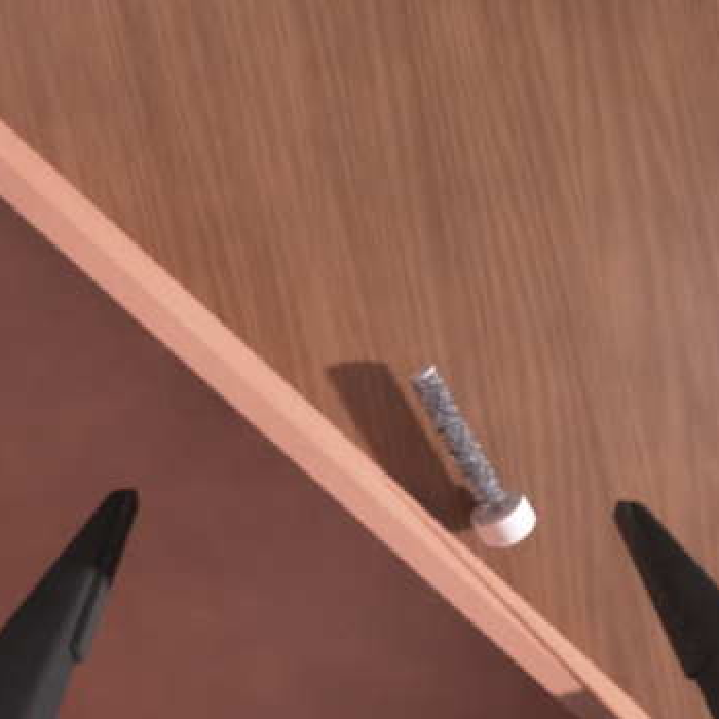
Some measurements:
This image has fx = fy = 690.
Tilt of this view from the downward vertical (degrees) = 12
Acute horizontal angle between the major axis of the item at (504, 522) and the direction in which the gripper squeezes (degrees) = 59
